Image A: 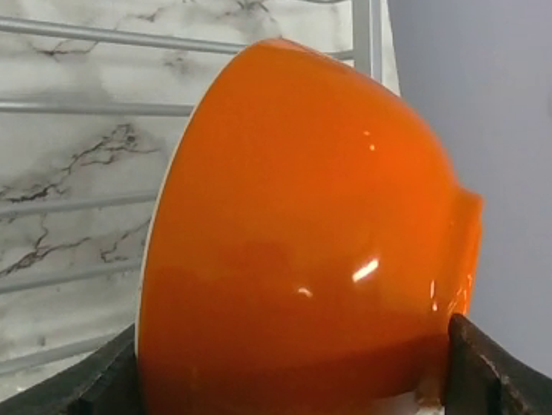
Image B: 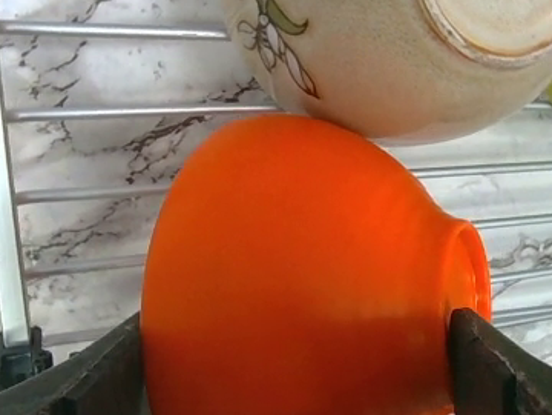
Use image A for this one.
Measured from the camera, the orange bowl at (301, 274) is 11.1 cm away.
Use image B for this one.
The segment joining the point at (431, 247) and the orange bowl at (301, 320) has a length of 3.5 cm.
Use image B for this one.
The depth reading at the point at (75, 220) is 23.2 cm.
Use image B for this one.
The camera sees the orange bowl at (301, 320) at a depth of 12.3 cm.
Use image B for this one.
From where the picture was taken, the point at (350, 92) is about 15.4 cm away.
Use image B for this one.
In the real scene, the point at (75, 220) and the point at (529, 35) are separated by 16.9 cm, point to point.
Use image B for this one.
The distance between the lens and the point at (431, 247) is 13.3 cm.
